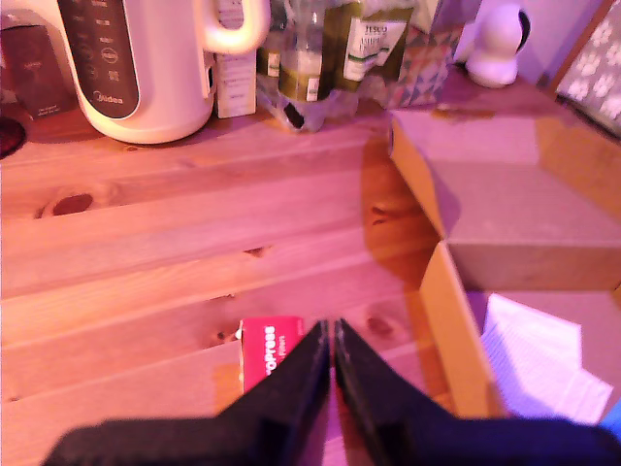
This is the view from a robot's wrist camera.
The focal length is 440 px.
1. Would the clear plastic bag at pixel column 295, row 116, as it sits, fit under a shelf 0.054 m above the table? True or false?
true
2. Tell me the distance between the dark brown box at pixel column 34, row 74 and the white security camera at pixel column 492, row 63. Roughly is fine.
0.65 m
